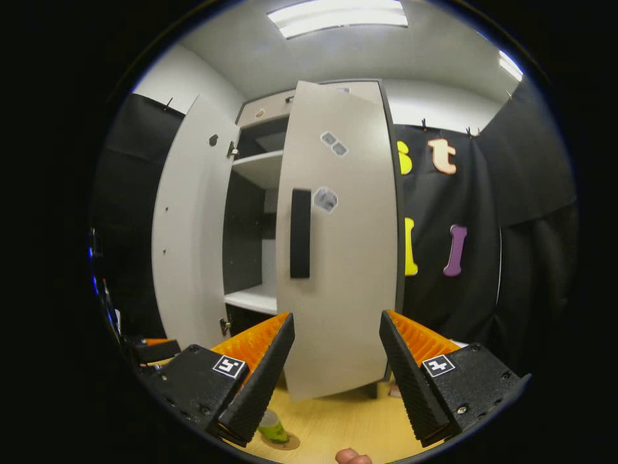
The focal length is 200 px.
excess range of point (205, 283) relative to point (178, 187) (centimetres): 10
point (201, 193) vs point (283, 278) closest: point (283, 278)
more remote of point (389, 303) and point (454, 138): point (454, 138)
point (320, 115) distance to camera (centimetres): 39
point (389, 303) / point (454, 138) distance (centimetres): 110
